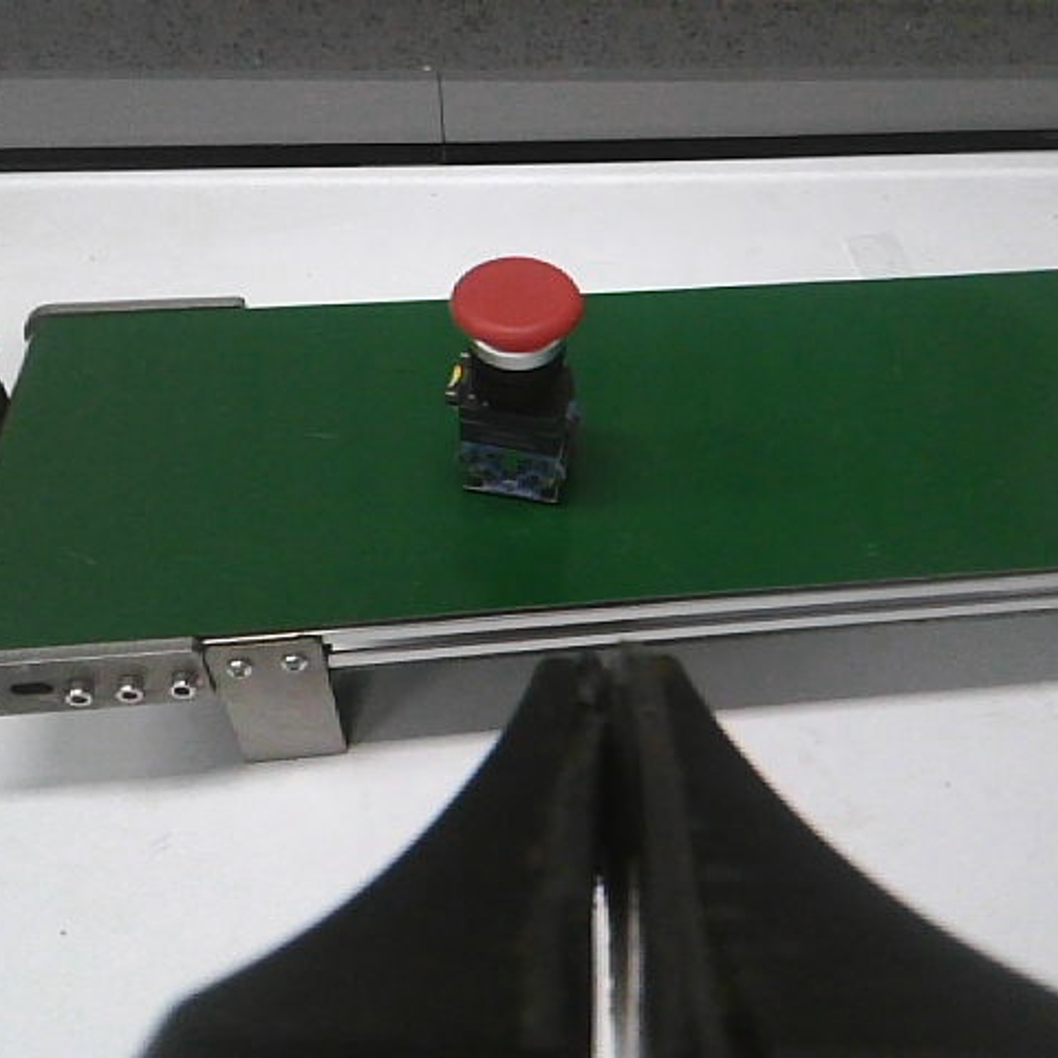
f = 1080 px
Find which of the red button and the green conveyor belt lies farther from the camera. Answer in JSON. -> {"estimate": "green conveyor belt"}
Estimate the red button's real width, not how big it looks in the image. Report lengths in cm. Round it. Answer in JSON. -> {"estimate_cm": 4}
